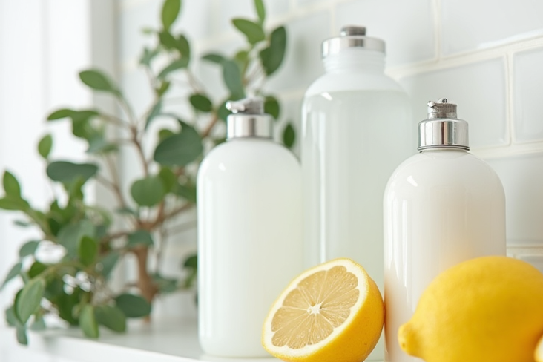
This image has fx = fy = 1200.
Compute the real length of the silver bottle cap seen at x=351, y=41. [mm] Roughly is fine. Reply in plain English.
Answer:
It's about 45 mm long.
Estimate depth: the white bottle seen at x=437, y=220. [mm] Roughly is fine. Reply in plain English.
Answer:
756 mm from the camera.
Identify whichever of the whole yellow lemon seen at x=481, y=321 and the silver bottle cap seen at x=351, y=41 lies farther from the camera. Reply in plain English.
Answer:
The silver bottle cap, I'd say.
